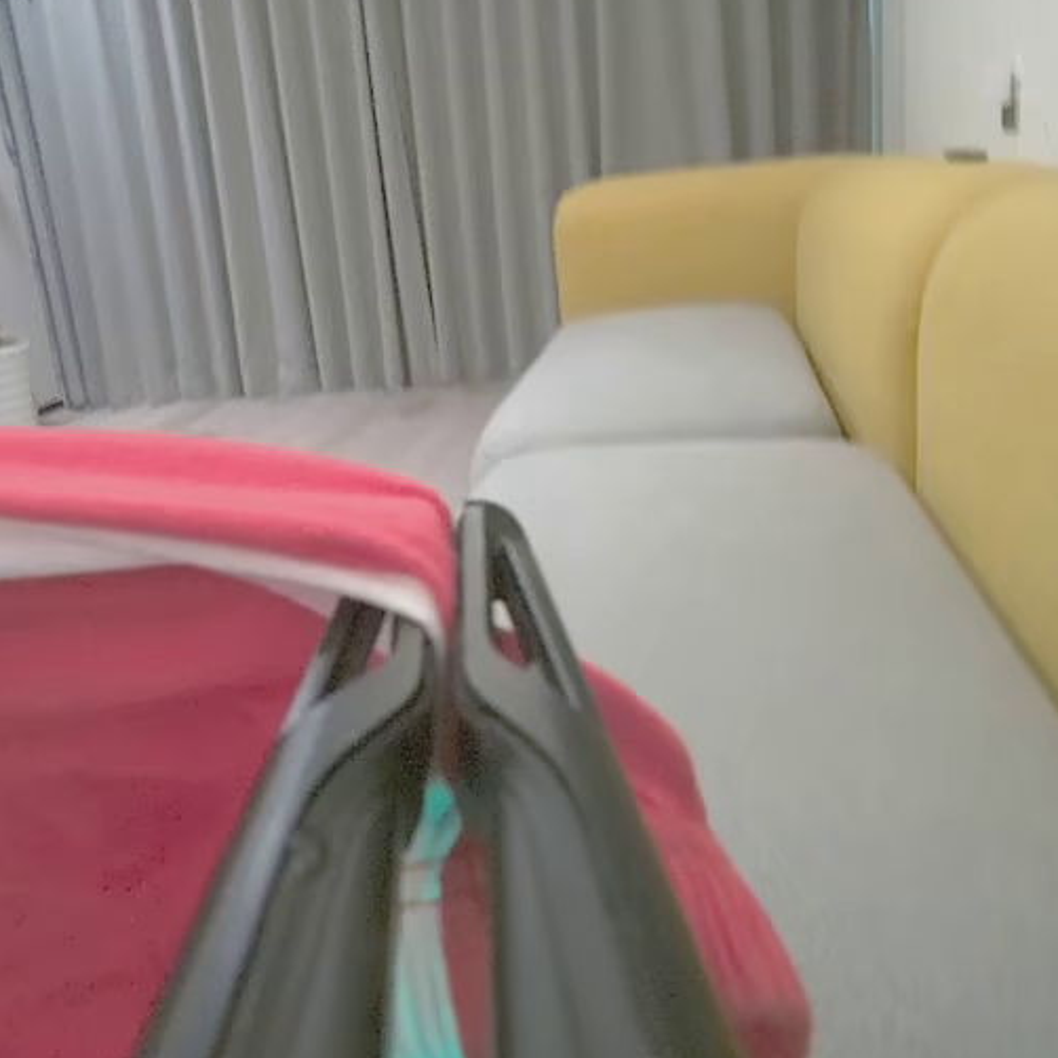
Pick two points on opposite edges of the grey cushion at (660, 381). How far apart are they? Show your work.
Real span ≈ 53.7 cm
Endpoints: (505, 399), (810, 365)
Apparent span = sqrt((810 - 505)^2 + (399 - 365)^2) = 307 px
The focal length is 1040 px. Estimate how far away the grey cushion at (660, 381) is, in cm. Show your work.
Depth = focal length * real span / apparent span = 1040 * 53.7 / 307 = 181.9 cm
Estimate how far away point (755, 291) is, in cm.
256.8
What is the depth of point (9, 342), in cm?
349.7
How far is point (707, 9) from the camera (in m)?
3.19
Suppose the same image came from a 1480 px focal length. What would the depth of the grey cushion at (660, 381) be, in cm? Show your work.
Depth = focal length * real span / apparent span = 1480 * 53.7 / 307 = 258.9 cm
